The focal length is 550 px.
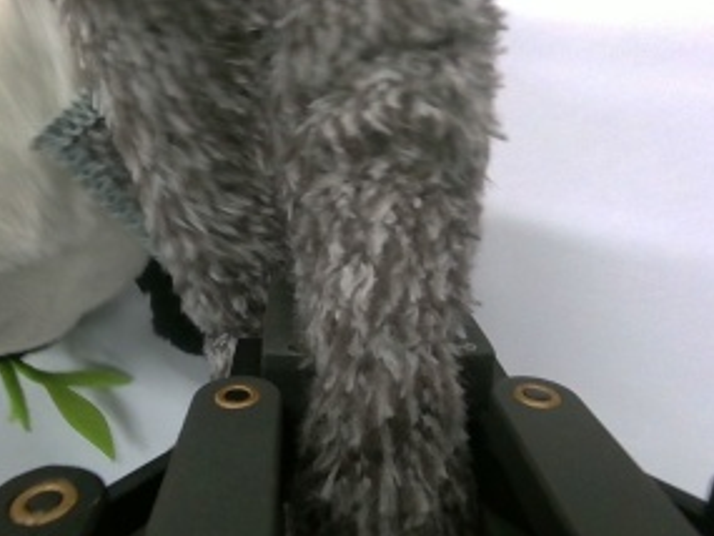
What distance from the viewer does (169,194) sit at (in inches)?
3.44

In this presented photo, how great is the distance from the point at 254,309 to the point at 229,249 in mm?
12

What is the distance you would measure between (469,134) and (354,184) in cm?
1.7

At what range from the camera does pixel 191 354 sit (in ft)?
0.602

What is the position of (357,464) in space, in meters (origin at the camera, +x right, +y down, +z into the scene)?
(0.000, 0.026, 0.071)

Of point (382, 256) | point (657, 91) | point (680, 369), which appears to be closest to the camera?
point (382, 256)

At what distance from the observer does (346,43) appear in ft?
0.243

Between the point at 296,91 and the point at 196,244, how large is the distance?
31mm

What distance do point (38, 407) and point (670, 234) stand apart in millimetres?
217

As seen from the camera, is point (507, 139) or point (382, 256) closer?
point (382, 256)

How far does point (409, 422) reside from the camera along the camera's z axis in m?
0.071

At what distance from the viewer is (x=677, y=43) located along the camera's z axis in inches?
6.90

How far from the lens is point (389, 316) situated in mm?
71

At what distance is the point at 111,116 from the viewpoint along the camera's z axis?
8.5 cm

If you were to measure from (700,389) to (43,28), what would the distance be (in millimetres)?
163

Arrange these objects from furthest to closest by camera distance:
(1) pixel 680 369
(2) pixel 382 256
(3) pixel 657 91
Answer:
(3) pixel 657 91 → (1) pixel 680 369 → (2) pixel 382 256

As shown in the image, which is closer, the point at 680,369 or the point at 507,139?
the point at 680,369

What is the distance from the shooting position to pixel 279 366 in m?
0.077

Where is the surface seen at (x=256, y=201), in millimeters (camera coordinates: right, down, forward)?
(-17, -11, 90)

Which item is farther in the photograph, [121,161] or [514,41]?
[514,41]

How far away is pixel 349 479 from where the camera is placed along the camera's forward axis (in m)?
0.071

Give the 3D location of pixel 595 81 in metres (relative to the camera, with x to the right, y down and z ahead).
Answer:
(0.074, -0.059, 0.178)
